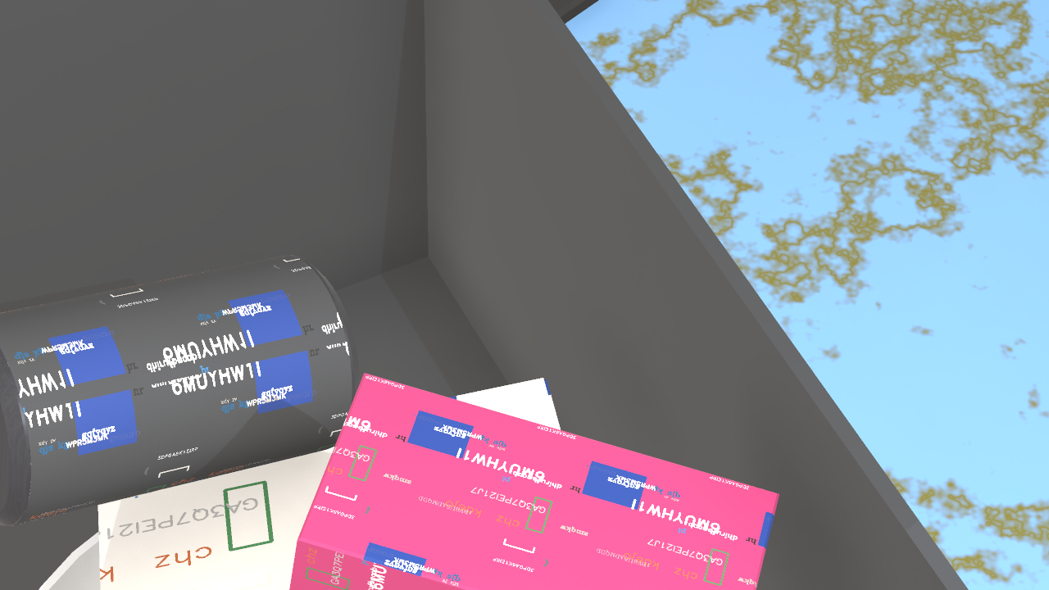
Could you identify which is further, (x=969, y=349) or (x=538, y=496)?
(x=969, y=349)

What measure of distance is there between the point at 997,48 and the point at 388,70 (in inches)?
12.06

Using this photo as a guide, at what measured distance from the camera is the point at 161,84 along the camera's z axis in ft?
3.35

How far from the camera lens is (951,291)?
116.1cm

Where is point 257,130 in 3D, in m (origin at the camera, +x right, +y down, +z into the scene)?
(-0.097, -0.060, 1.062)

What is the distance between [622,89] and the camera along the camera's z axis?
122.8 centimetres

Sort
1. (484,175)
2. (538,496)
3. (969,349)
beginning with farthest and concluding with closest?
1. (969,349)
2. (484,175)
3. (538,496)

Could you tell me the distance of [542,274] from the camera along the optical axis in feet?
3.41

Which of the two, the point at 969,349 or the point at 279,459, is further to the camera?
the point at 969,349

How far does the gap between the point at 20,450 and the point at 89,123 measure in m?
0.17

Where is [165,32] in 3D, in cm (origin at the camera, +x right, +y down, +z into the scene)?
(-12.3, -9.0, 100.3)

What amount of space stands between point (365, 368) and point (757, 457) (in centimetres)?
26.0

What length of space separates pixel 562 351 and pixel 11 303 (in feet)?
0.67

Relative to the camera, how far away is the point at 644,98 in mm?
1225

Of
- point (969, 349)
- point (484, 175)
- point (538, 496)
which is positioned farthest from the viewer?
point (969, 349)

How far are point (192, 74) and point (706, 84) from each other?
28.2 cm

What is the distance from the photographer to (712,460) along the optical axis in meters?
0.94

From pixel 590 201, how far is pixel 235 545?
162 mm

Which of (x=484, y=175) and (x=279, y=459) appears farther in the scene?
(x=484, y=175)

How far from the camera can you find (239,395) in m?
0.93

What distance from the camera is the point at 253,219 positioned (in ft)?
3.60

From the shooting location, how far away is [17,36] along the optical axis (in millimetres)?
972

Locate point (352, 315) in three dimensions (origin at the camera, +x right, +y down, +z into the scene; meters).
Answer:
(-0.067, 0.008, 1.145)
